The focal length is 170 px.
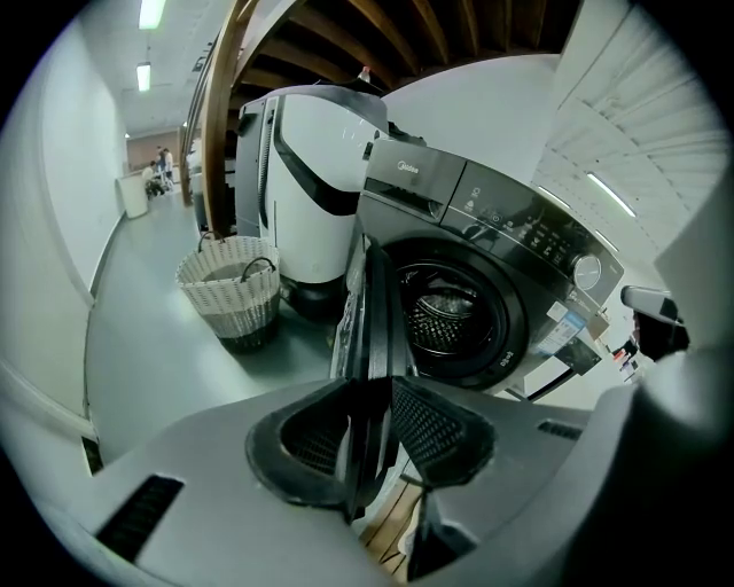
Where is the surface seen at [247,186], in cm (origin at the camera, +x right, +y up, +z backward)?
(-55.1, 48.7, -62.4)

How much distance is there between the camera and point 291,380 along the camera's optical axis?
2.183 ft

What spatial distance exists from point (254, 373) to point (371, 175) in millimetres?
844

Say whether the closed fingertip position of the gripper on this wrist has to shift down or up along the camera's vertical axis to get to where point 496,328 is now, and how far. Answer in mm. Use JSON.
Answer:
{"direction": "down", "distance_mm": 28}

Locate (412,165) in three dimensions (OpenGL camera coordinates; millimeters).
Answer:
(86, 245, -285)

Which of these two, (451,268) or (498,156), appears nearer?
(451,268)

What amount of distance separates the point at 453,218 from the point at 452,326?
0.615 metres

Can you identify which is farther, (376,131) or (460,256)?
(376,131)

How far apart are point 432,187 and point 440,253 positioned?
131 millimetres

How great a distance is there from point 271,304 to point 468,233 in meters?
0.705

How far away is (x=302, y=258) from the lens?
2.348ft

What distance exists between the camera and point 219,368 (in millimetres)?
598

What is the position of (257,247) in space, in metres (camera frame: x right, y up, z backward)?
(-0.530, 0.219, -0.737)

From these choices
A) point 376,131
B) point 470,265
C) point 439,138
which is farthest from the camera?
point 439,138

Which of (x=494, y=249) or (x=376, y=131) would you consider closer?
(x=494, y=249)

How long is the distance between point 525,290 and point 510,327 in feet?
0.308

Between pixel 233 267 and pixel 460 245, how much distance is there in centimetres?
93.2

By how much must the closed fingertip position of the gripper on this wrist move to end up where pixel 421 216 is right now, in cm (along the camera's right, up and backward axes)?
(9.8, 20.5, -20.8)

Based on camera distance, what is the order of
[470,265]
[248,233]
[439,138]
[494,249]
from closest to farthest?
[494,249] < [470,265] < [248,233] < [439,138]

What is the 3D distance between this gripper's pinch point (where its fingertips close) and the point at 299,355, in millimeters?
762

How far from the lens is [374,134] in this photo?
1.823ft

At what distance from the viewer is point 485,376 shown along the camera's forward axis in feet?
1.293

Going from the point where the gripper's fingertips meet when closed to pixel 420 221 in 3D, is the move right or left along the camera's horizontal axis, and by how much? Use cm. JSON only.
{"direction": "right", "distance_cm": 9.7}

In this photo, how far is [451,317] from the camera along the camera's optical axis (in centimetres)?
81.0

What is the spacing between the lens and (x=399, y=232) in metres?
0.360

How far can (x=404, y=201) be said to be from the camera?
1.068ft

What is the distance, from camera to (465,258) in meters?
0.309
